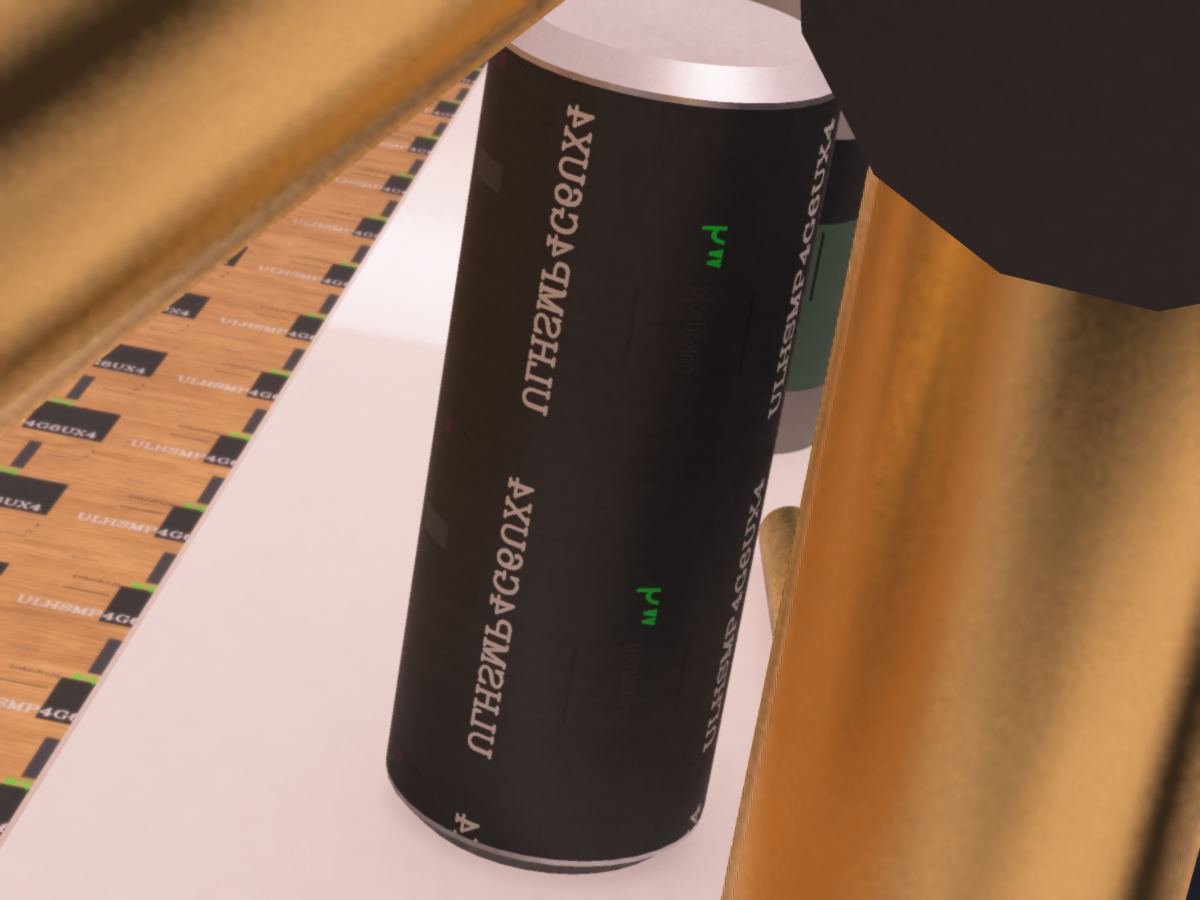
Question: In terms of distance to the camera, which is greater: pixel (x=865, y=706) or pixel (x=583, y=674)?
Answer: pixel (x=583, y=674)

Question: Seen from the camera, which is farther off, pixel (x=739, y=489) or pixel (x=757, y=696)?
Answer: pixel (x=757, y=696)

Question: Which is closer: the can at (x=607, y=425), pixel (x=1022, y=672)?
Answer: pixel (x=1022, y=672)

